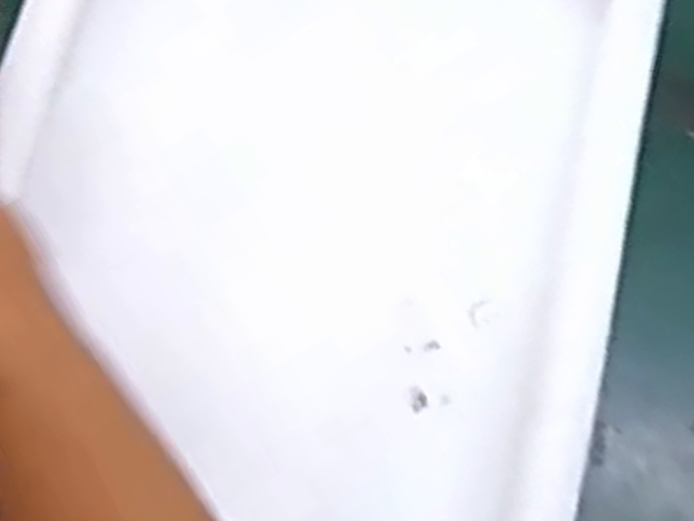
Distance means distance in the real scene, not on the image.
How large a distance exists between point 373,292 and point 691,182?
18.1cm

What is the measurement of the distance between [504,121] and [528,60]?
3.4cm

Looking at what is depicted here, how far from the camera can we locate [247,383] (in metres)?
0.525

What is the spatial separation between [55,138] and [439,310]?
0.191 metres

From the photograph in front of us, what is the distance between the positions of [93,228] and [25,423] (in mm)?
183

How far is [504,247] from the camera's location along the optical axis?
561mm

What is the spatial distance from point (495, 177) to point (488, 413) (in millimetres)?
111

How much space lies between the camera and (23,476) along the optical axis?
35.1cm

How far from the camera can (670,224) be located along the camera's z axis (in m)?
0.609

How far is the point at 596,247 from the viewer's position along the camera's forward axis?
21.96 inches

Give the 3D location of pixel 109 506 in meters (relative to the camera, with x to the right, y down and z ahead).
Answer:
(-0.072, 0.075, 0.352)

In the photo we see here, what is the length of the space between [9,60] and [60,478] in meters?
0.236

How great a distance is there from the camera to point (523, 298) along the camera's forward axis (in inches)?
21.81

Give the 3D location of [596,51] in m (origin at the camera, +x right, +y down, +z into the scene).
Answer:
(0.117, -0.101, 0.585)

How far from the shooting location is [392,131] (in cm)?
57.1

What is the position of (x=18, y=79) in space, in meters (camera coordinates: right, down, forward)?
(-0.150, -0.083, 0.514)

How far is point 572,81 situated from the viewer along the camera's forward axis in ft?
1.906

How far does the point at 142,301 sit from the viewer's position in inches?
20.53
